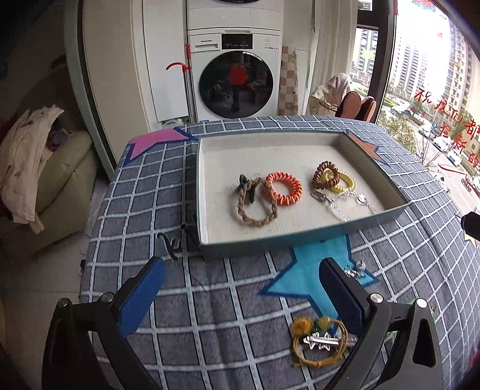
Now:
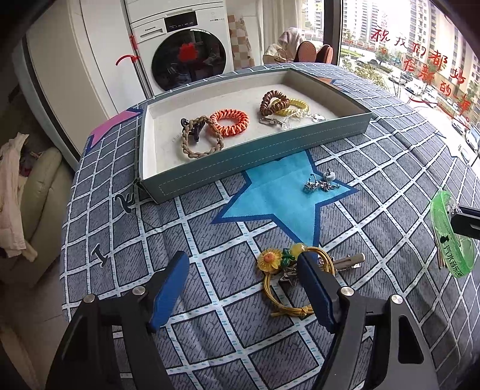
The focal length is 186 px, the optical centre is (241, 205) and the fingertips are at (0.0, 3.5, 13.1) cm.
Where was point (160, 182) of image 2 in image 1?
[217, 248]
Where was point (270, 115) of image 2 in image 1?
[321, 190]
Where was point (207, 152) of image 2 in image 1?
[261, 221]
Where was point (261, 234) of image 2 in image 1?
[297, 311]
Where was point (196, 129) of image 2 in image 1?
[254, 191]
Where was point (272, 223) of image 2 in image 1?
[307, 303]
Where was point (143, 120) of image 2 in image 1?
[192, 152]
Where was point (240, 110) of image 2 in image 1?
[295, 178]
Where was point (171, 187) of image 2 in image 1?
[225, 252]
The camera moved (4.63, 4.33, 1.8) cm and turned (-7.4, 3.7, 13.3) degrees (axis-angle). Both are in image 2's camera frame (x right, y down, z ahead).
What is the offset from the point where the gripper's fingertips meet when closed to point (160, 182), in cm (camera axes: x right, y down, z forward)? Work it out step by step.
In image 1: (217, 248)
Lens distortion: too large to triangulate
Depth by eye ≈ 15.1 cm
Right of the camera ≈ -7.1 cm
Down from the camera ≈ -2.0 cm
Offset = (right, down, depth) - fingertips = (-7.1, -2.0, 15.1) - (0.0, 3.5, 13.1) = (-7.1, -5.5, 2.0) cm
Is that point where the fingertips would close? no
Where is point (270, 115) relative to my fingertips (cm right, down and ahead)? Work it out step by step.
In image 1: (321, 190)
Lens distortion: too large to triangulate
Depth by eye ≈ 23.5 cm
Right of the camera ≈ 4.0 cm
Down from the camera ≈ -12.4 cm
Offset = (right, down, depth) - fingertips = (4.0, -12.4, 23.5) - (0.0, 3.5, 13.1) = (4.0, -15.9, 10.4) cm
Is that point where the fingertips would close? no
